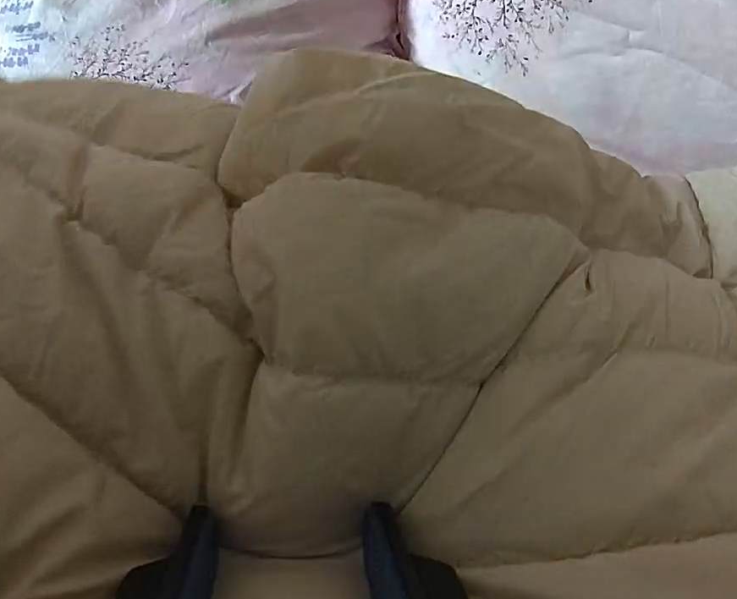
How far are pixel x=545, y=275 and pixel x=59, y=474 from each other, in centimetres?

~12.5 centimetres.

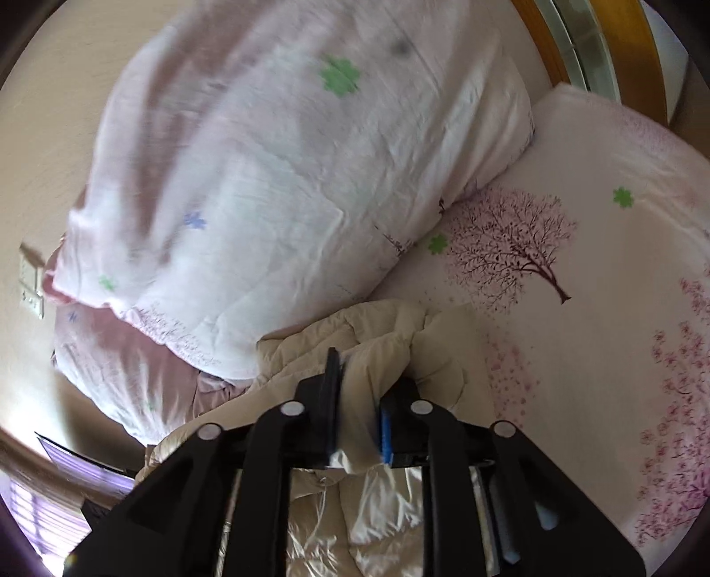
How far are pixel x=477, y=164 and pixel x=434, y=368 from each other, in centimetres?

~17.8 centimetres.

